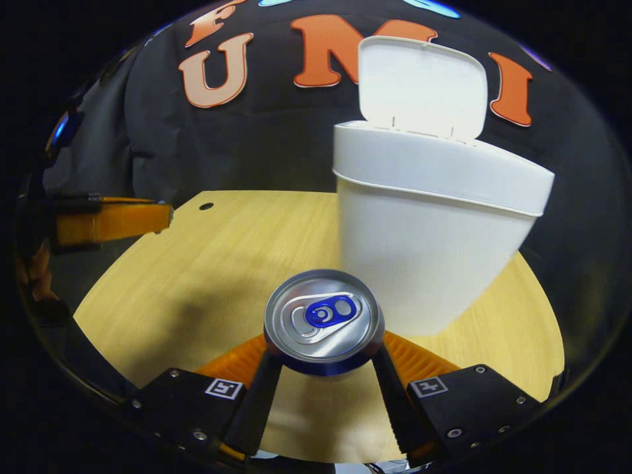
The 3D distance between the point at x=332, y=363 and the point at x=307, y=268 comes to 0.297m.
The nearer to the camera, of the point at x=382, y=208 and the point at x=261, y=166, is the point at x=382, y=208.
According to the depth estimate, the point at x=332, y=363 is 0.088m from the camera.
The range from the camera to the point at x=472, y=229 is 0.135m.
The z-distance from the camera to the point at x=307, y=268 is 0.384m.
